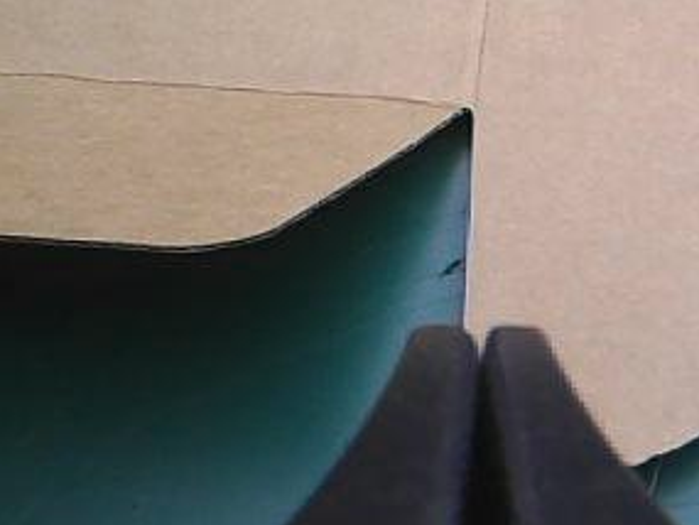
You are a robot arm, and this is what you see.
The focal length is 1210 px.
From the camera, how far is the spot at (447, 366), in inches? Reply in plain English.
From the viewpoint of this photo, the spot at (447, 366) is 4.3in away.
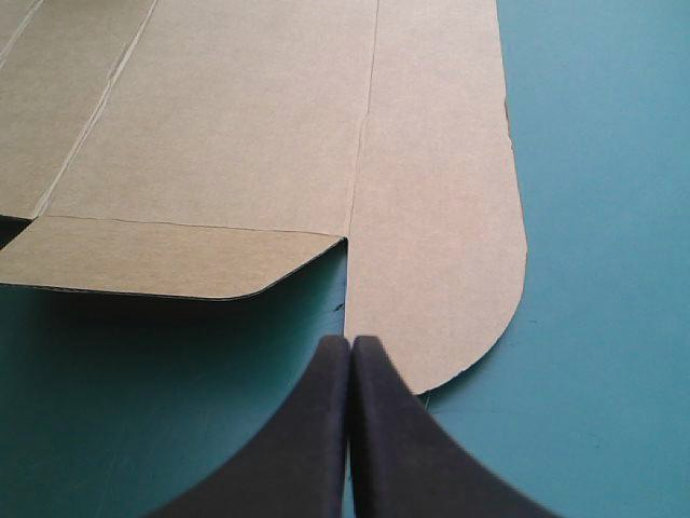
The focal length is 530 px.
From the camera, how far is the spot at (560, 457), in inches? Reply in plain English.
From the viewpoint of this photo, the spot at (560, 457) is 9.1in away.
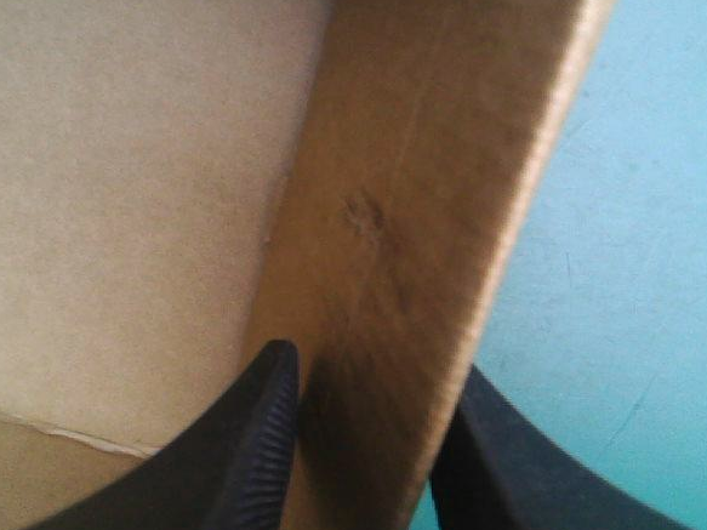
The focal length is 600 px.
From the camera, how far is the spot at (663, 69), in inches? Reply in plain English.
From the viewpoint of this photo, the spot at (663, 69) is 7.4in away.
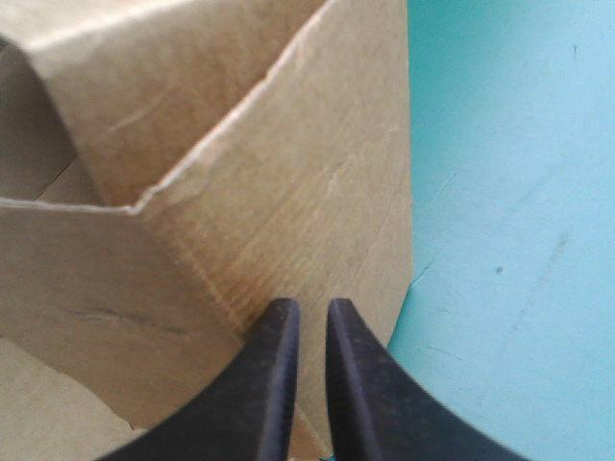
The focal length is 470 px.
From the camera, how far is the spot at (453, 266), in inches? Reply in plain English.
From the viewpoint of this photo, the spot at (453, 266) is 10.4in away.
